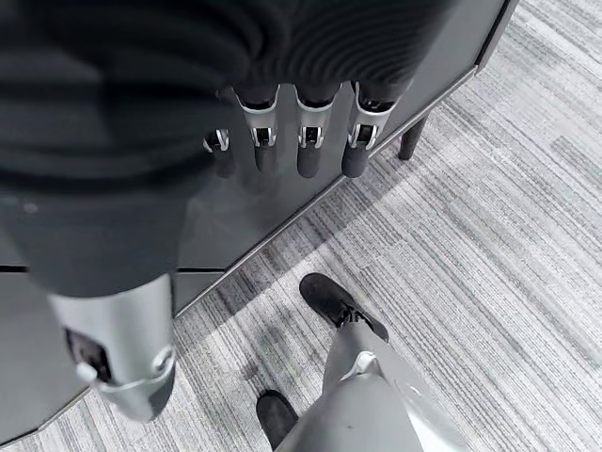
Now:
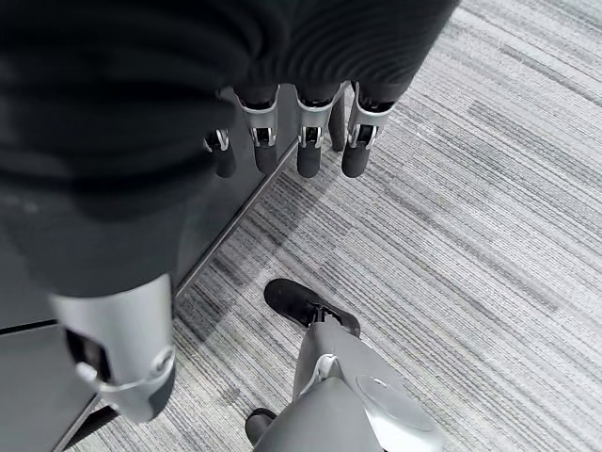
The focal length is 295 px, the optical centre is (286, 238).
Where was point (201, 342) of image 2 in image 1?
[231, 315]
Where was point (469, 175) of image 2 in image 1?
[538, 211]
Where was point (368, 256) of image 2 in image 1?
[411, 271]
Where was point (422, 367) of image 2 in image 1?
[444, 393]
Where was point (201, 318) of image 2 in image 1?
[235, 293]
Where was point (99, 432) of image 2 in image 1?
hidden
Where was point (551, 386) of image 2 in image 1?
[573, 442]
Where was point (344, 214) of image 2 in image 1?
[396, 224]
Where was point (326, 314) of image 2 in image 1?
[359, 318]
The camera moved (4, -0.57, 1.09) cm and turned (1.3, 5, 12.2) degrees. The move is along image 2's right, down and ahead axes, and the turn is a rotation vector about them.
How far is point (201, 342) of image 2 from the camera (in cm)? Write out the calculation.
Same point in image 1: (231, 315)
Lens distortion: small
Corrected for the turn = (231, 315) rotated by (-1.3, -5, -12.2) degrees = (222, 337)
Parallax in x = 222 - 201 = 21 px
Pixels from centre = 222 - 286 = -64 px
Depth = (focal length * move right - pixels from centre * move ahead) / parallax = (295 * 4 - (-64) * 1.09) / 21 = (1180 - (-69.76)) / 21 = 1249.76 / 21 = 59.5 cm
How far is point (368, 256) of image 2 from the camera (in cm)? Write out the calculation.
Same point in image 1: (411, 271)
Lens distortion: small
Corrected for the turn = (411, 271) rotated by (-1.3, -5, -12.2) degrees = (387, 253)
Parallax in x = 387 - 368 = 19 px
Pixels from centre = 387 - 286 = 101 px
Depth = (focal length * move right - pixels from centre * move ahead) / parallax = (295 * 4 - 101 * 1.09) / 19 = (1180 - 110.09) / 19 = 1069.91 / 19 = 56.3 cm
